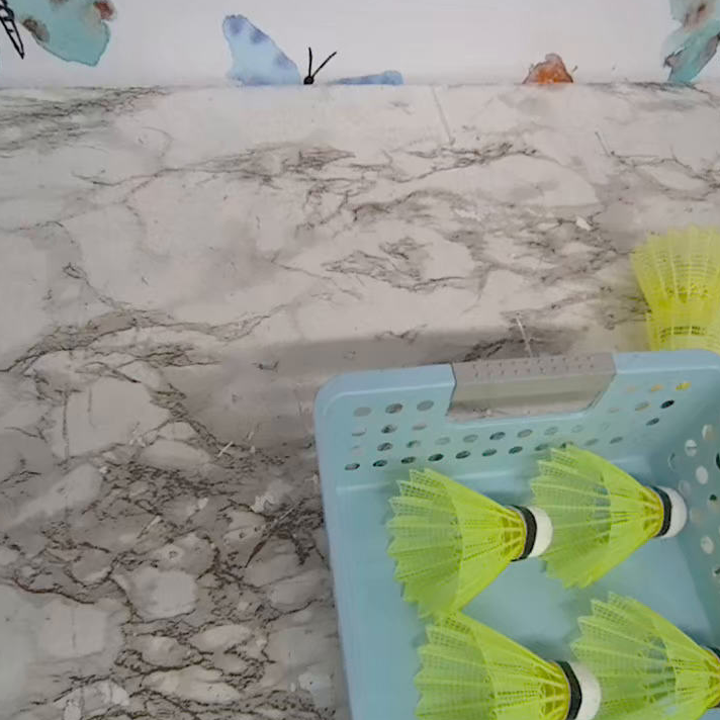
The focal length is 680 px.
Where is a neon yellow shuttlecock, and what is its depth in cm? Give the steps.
Pixel: (459, 536)
Endpoints: (434, 616), (480, 494)
Size in the image = sqrt((480 - 434)^2 + (616 - 494)^2) = 130 px
Real size ≈ 5.7 cm
Depth = focal length * real size / size in the image = 680 * 5.7 / 130 = 29.8 cm
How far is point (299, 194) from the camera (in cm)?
45.4
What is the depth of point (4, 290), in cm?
38.4
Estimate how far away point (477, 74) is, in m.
0.537
